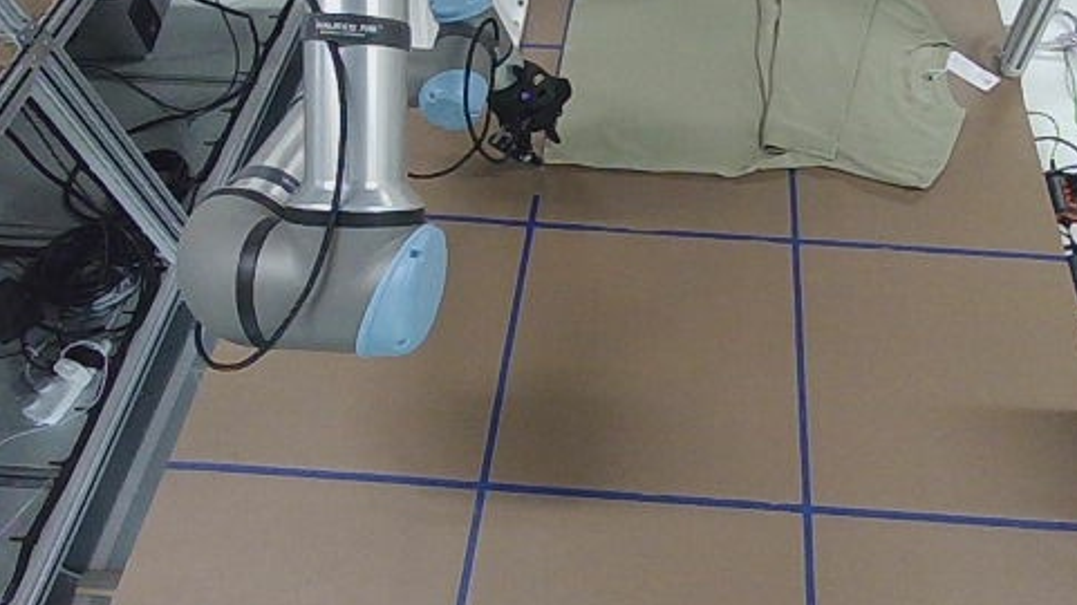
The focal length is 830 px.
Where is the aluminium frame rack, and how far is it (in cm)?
(99, 135), 173.4 cm
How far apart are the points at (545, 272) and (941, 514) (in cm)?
61.3
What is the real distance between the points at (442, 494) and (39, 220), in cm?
179.1
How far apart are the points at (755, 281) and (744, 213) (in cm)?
12.2
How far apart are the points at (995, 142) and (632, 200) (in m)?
0.60
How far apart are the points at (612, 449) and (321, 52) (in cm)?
60.3
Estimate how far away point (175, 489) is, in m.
1.02
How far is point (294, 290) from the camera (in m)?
0.68
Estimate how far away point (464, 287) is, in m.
1.19
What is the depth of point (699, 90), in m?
1.41
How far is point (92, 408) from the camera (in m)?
1.85
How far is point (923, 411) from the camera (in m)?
1.08
